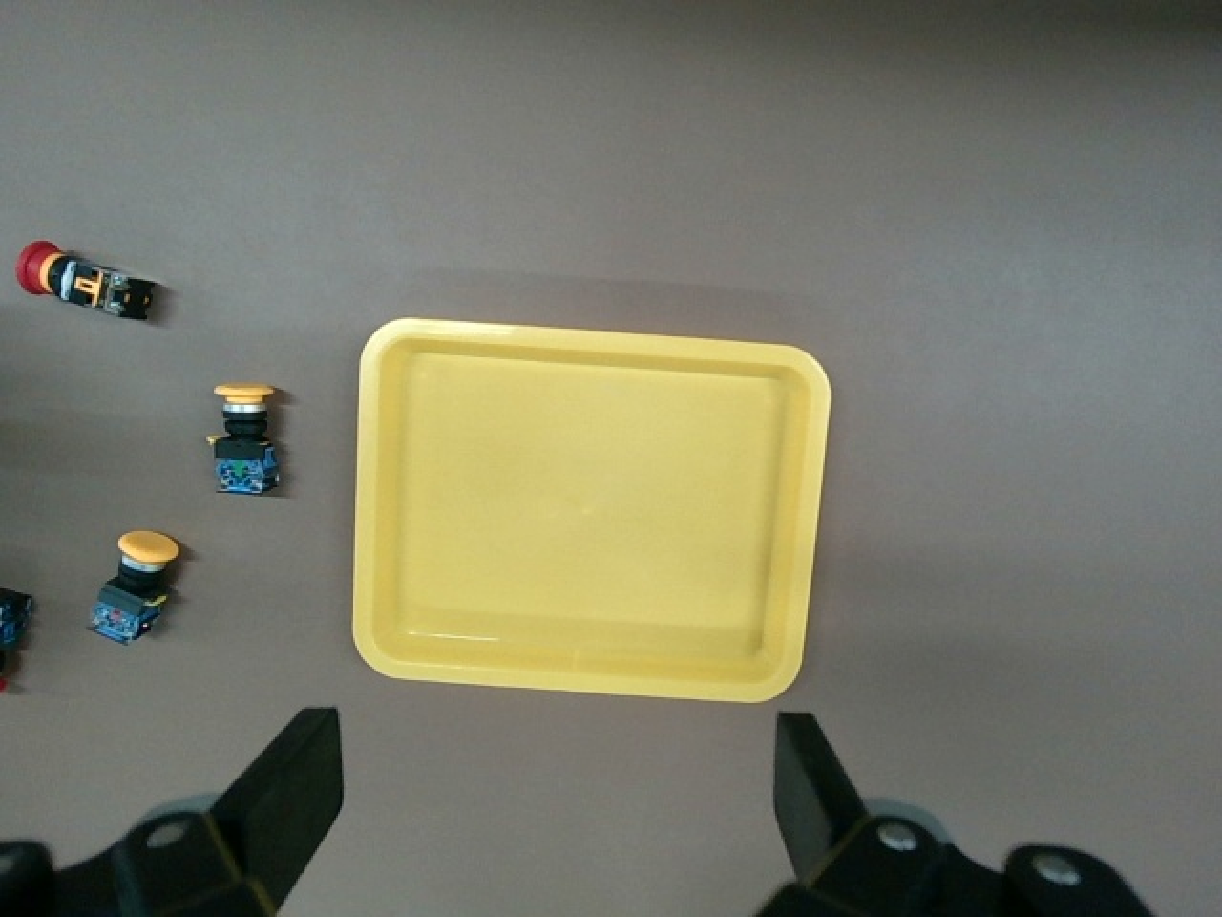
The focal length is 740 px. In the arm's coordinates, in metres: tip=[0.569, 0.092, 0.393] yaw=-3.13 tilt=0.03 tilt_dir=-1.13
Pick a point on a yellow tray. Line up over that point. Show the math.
Yellow tray: at (594, 509)
Spot straight below the gripper: (602, 493)
Offset right in the image ≈ -0.007 m
Offset up in the image ≈ -0.013 m
Image right, in the arm's axes = (cos(yaw), sin(yaw)) = (cos(-3.13), sin(-3.13)) = (-1.000, -0.012)
Image up, in the arm's axes = (-sin(yaw), cos(yaw)) = (0.012, -1.000)
Move = offset right × image right + offset up × image up = -0.007 × (-1.000, -0.012) + (-0.013) × (0.012, -1.000) = (0.007, 0.013) m
Goal = tip + move = (0.569, 0.092) + (0.007, 0.013) = (0.576, 0.105) m
Length of the move = √(0.007² + 0.013²) = 0.015 m
Lined up before moving (within 0.02 m)? 0.015 < 0.02, so yes
